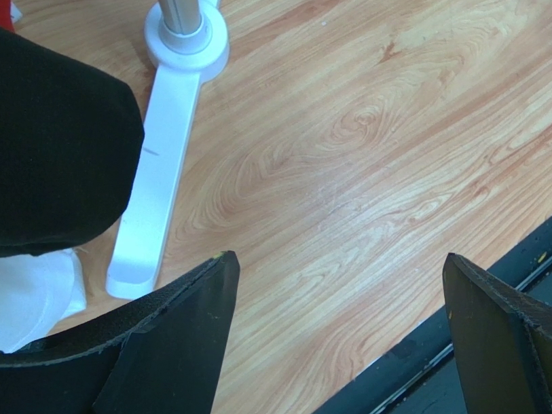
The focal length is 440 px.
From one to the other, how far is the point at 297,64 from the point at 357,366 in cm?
24.5

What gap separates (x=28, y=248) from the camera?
0.17 metres

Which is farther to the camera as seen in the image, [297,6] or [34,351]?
[297,6]

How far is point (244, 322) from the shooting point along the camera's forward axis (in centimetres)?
33.4

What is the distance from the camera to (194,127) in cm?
34.3

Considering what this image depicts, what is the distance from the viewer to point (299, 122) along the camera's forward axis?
353 mm

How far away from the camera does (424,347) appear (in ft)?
1.20

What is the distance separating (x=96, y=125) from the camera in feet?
0.52

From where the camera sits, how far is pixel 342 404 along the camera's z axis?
0.35 m

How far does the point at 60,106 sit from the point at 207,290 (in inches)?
2.87

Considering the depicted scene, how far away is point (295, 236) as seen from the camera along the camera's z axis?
0.34 meters

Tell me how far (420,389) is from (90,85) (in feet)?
1.04

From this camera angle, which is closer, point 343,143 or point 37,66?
point 37,66

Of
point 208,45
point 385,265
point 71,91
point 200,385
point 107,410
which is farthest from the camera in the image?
point 385,265

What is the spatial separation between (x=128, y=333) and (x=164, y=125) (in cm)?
25.6

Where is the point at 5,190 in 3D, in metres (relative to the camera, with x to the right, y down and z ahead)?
(-0.071, -0.004, 0.128)

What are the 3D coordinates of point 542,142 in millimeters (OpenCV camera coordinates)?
(248, -60, 377)

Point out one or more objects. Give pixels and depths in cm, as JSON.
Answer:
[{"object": "garment rack", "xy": [157, 183], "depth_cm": 31.8}, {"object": "wooden table", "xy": [391, 112], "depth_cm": 36.2}]
